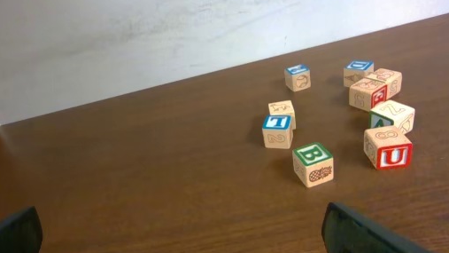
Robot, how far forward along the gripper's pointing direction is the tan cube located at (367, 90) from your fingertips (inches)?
Something like 11 in.
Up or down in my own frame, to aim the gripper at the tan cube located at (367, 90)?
For pointing at the tan cube located at (367, 90), the required vertical shift in the gripper's own frame is down.
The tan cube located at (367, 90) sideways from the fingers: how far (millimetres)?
For the tan cube located at (367, 90): 232 mm right.
